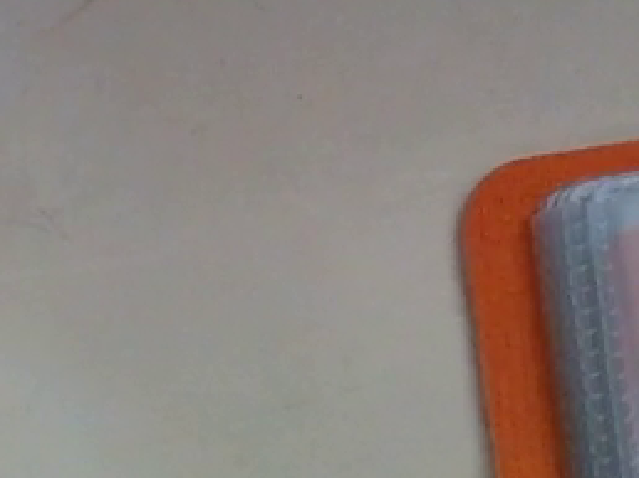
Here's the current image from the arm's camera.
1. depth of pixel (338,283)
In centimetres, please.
10.5 cm
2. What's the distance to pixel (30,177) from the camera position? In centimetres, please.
10.1 cm
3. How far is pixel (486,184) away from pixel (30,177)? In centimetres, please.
4.9 cm
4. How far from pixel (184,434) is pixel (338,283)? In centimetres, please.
2.3 cm
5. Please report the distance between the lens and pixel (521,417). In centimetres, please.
10.5 cm
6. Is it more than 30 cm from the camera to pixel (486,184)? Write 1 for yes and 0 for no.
0
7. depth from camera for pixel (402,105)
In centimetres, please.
10.8 cm
